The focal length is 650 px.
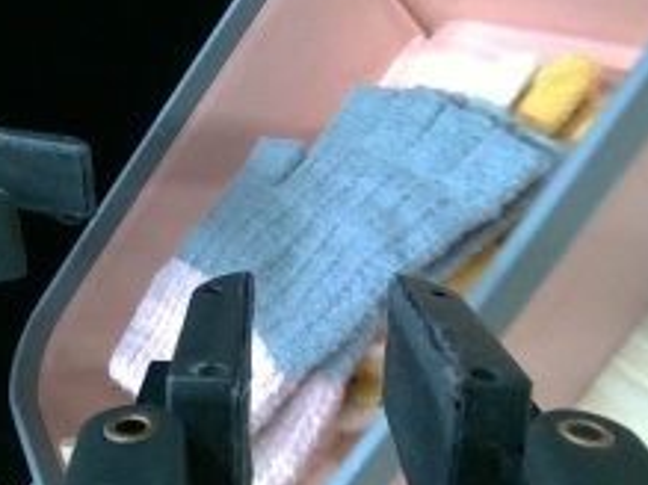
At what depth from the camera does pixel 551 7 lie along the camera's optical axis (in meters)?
0.265

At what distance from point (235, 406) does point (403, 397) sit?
0.108 ft

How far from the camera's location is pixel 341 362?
0.194 m

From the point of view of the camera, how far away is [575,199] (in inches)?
5.82

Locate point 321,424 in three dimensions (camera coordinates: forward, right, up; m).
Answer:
(0.198, -0.001, -0.056)

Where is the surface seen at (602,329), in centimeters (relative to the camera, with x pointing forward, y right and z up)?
(19.5, 8.0, -2.6)

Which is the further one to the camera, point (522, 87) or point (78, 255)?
point (78, 255)

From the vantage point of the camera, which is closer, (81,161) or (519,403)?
(519,403)

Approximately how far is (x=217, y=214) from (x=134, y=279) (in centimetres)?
7.9

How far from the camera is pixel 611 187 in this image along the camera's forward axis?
0.153 m

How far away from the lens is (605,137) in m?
0.145

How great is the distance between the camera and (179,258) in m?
0.243

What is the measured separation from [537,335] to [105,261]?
7.88 inches

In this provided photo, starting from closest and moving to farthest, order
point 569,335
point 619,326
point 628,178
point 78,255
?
point 628,178
point 569,335
point 619,326
point 78,255

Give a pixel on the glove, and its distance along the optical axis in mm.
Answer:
(371, 220), 210 mm

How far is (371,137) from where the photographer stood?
237 millimetres

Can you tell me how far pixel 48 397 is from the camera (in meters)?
0.276

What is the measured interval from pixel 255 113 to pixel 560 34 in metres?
0.133
